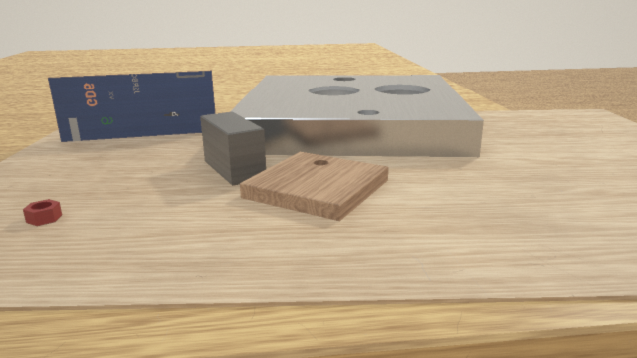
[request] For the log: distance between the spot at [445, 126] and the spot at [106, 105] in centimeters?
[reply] 28
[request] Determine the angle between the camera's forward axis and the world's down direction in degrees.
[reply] 69
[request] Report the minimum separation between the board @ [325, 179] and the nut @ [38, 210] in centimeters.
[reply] 10
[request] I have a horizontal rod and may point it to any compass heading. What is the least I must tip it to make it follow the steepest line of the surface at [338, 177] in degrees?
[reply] 0
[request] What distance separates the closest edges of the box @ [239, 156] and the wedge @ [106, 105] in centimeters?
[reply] 8
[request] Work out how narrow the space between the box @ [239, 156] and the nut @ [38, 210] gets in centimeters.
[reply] 10
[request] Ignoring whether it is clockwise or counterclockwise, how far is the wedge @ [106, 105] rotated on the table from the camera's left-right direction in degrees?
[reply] 12
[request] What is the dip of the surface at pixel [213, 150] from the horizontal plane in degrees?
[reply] 90
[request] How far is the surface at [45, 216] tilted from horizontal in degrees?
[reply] 89
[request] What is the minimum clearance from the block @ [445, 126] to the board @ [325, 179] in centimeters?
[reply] 2
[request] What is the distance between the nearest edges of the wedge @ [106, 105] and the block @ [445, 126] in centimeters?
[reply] 2
